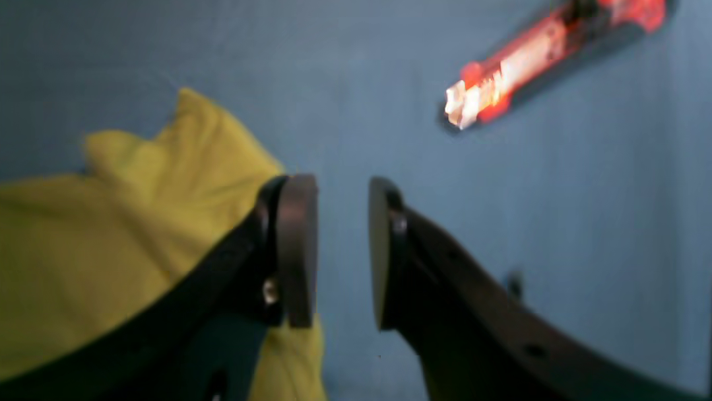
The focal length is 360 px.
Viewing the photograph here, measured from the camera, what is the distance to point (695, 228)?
21.3 cm

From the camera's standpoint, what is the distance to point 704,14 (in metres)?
0.245

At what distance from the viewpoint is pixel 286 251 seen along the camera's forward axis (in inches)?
3.41

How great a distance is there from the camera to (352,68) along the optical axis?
0.278m

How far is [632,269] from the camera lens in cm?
21.2

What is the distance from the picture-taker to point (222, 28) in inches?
12.27

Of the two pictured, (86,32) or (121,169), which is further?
(86,32)

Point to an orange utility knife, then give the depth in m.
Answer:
(537, 47), 0.251 m

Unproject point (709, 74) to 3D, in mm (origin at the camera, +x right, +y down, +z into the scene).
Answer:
(220, -78, 235)

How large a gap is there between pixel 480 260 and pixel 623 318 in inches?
3.21

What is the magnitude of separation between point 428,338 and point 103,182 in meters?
0.293

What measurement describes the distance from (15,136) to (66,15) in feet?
0.448

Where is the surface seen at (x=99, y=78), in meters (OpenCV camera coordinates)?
(-0.232, -0.110, 0.319)

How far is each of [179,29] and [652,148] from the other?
37.1cm

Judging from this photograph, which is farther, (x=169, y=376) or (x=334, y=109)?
(x=334, y=109)

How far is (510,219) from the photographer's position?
9.02 inches

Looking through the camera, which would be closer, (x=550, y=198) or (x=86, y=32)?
(x=550, y=198)

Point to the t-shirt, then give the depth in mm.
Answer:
[49,254], 269 mm

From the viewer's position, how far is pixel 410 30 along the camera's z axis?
0.918ft
